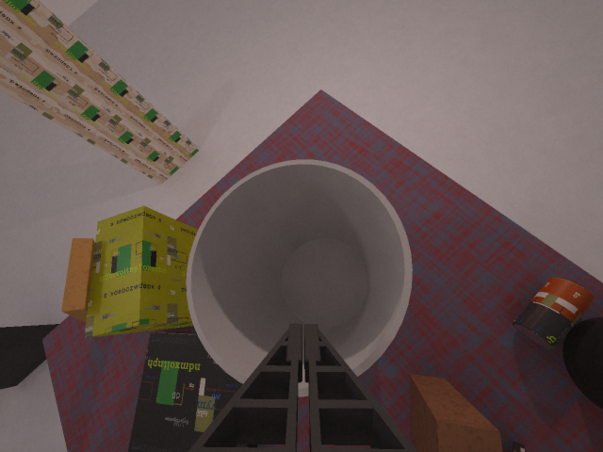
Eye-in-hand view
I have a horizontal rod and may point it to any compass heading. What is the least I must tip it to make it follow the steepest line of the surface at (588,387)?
approximately 89 degrees
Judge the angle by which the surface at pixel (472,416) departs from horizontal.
approximately 90 degrees
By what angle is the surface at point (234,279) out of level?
approximately 83 degrees
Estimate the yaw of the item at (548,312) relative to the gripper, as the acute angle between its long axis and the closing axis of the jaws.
approximately 46 degrees
